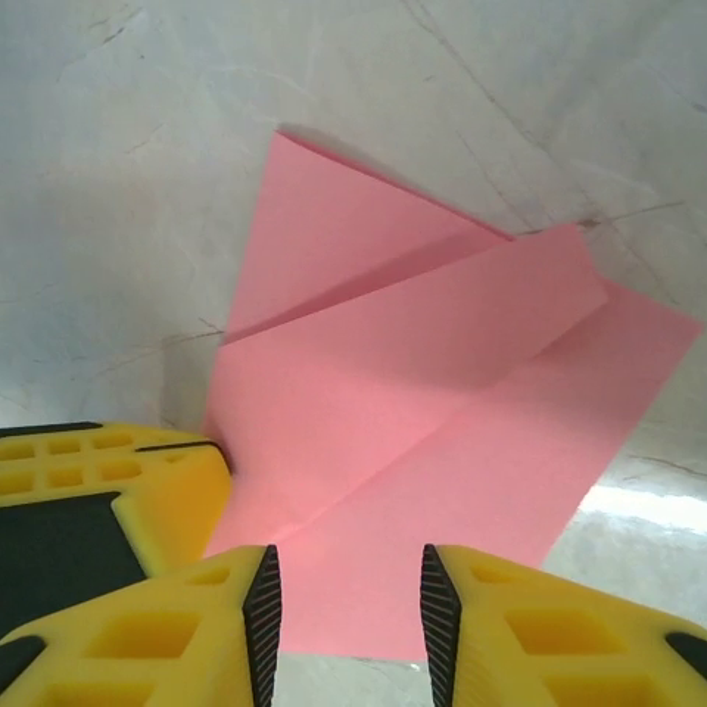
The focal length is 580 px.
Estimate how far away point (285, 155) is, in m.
0.130
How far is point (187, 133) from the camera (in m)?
0.143
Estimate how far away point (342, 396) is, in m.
0.140
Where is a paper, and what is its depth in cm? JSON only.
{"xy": [430, 379], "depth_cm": 12.7}
